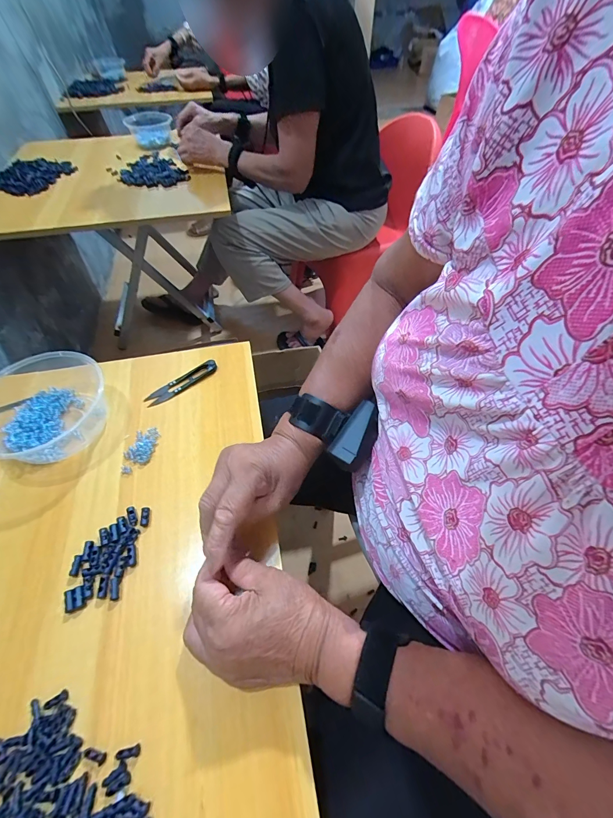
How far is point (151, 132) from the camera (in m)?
0.96
